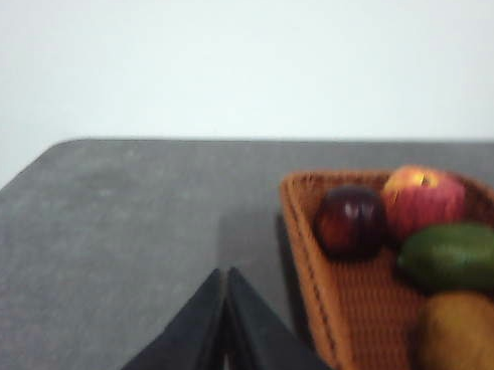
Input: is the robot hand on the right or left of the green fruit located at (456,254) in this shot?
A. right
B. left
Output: B
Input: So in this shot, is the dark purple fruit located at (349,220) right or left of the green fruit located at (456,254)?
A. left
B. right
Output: A
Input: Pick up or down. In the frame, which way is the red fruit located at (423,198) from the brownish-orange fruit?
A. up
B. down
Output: A
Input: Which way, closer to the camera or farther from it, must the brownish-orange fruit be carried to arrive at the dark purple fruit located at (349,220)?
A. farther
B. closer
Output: A
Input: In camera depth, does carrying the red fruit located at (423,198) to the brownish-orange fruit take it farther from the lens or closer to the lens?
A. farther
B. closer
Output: B
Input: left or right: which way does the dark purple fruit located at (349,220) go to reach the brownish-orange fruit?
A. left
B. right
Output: B
